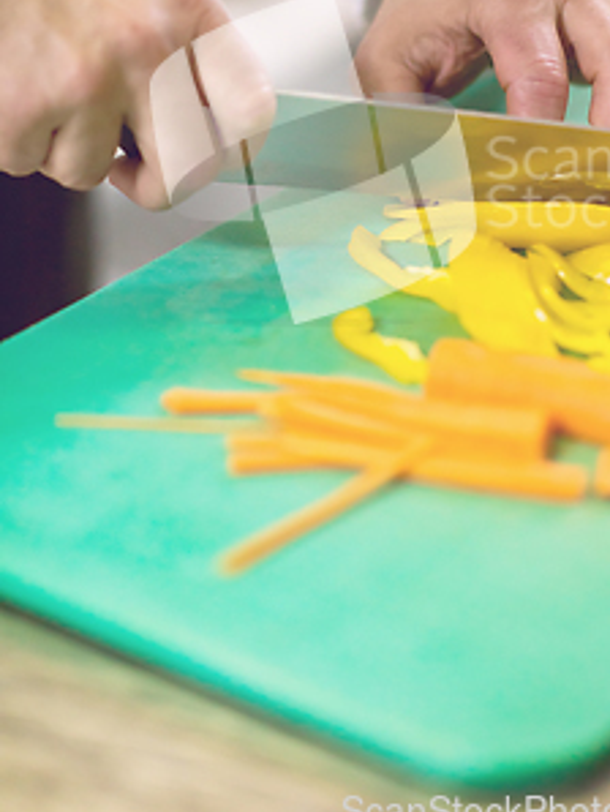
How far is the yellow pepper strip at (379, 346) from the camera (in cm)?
96.1
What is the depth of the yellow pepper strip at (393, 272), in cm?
100.5
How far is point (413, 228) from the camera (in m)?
1.03
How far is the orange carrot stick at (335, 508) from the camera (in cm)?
89.8
